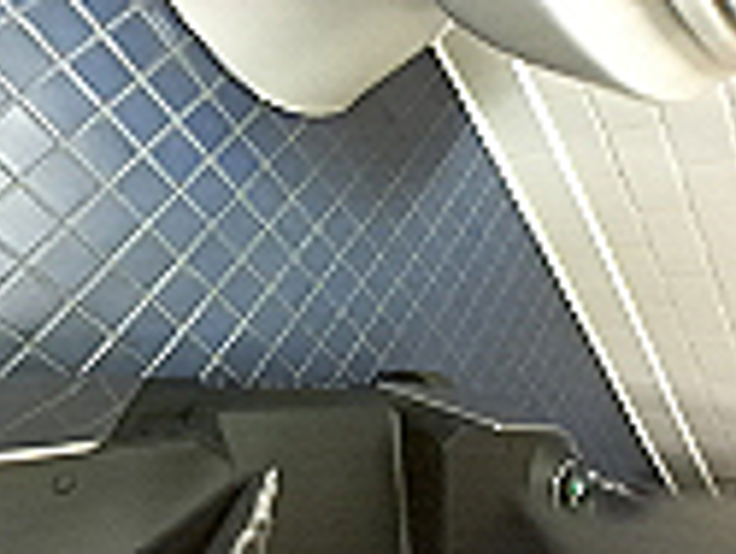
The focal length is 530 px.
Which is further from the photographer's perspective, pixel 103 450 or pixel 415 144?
pixel 415 144

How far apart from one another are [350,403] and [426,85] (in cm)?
55.6

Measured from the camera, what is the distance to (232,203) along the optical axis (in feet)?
1.946

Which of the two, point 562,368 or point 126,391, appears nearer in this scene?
point 126,391

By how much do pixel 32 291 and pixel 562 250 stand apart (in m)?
0.882

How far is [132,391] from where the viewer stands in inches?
13.58

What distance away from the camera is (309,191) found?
66.5 cm

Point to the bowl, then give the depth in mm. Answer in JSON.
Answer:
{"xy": [297, 50], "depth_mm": 529}

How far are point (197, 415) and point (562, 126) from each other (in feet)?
2.368

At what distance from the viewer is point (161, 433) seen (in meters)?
0.291

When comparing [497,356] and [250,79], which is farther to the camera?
[497,356]

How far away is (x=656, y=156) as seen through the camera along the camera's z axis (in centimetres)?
79.5

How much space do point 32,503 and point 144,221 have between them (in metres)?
0.343

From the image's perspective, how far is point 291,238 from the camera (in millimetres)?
645

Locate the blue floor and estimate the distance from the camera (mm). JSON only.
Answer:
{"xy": [220, 221], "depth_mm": 582}

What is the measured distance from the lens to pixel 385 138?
75.5 cm

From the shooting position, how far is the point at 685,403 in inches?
46.92

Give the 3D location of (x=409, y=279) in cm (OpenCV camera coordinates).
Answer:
(6.0, 0.5, 78.2)

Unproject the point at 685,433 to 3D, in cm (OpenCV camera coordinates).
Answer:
(74.7, 36.9, 126.9)
